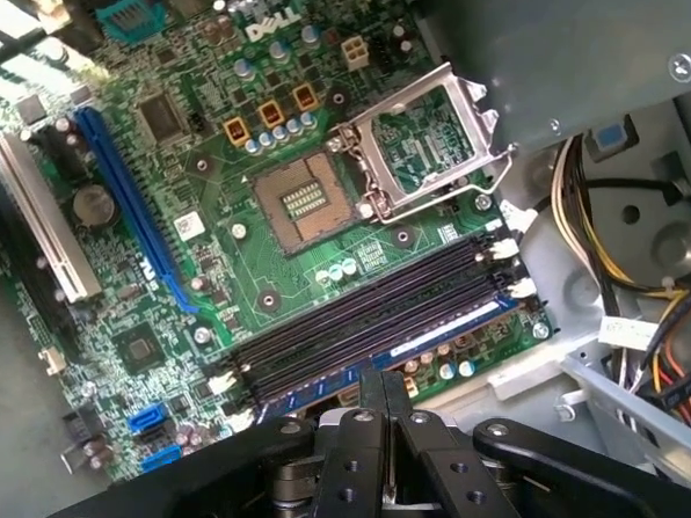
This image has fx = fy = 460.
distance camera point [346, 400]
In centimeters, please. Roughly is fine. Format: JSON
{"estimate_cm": 22}
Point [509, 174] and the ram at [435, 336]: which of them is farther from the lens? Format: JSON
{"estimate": "point [509, 174]"}
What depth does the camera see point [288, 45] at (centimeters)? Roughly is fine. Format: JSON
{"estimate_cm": 22}
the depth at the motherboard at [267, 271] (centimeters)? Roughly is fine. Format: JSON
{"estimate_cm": 23}
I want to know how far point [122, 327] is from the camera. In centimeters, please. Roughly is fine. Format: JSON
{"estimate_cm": 23}
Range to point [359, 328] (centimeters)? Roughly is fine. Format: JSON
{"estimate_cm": 23}
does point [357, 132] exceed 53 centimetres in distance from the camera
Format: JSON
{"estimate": false}
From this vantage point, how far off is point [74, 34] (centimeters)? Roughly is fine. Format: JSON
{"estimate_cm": 21}
